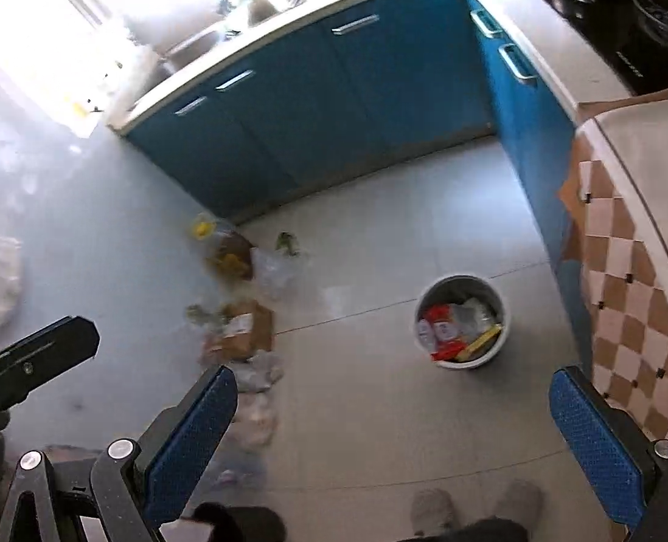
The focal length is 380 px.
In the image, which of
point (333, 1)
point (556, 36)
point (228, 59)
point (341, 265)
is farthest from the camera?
point (341, 265)

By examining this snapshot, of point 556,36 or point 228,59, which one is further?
point 228,59

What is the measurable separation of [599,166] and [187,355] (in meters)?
1.290

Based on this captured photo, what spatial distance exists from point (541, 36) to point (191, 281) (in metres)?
1.345

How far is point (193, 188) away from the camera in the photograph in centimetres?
146.3

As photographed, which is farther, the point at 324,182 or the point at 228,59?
the point at 324,182

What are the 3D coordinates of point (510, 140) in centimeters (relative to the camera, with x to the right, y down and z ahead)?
(52.5, -39.7, 100.3)

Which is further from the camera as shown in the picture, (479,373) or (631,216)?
(479,373)

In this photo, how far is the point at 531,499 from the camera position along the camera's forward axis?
2.573 feet

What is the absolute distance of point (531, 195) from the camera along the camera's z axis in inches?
37.59

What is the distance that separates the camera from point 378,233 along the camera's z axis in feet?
4.540

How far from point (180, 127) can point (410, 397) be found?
117.0 centimetres

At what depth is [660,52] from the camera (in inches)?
14.06

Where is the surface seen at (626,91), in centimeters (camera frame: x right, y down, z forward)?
(40.6, -25.8, 37.0)

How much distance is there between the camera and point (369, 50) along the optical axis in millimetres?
976

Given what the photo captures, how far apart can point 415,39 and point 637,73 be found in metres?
0.722

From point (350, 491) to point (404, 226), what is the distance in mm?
931

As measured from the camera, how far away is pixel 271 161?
138.4 cm

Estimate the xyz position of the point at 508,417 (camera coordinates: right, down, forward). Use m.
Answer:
(0.476, 0.425, 0.928)

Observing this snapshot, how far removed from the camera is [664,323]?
0.959 feet

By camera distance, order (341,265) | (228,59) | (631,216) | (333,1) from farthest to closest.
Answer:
(341,265) > (228,59) > (333,1) > (631,216)

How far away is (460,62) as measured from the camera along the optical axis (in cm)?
100.9

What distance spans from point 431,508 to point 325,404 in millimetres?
490
